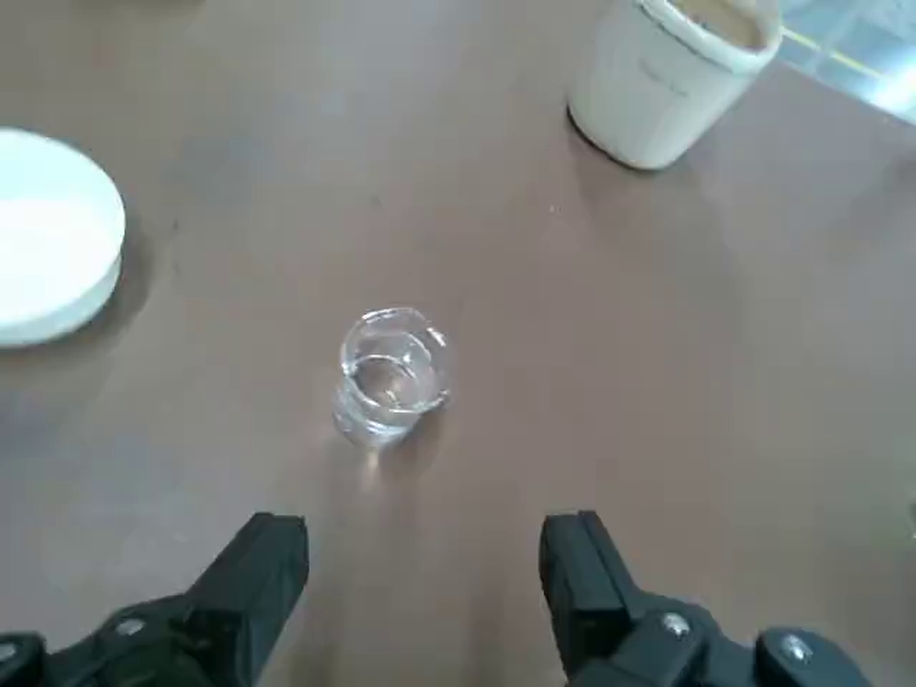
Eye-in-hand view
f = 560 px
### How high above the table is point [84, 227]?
approximately 0.036 m

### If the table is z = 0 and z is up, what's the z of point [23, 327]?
approximately 0.039 m

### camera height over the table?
approximately 0.325 m

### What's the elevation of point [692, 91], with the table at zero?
approximately 0.097 m

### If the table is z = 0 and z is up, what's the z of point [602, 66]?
approximately 0.066 m

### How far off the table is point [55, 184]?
approximately 0.035 m

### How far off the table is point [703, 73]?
approximately 0.114 m

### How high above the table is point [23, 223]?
approximately 0.021 m

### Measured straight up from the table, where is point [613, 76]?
approximately 0.069 m

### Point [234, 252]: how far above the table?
approximately 0.000 m

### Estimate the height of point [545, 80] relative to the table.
approximately 0.000 m

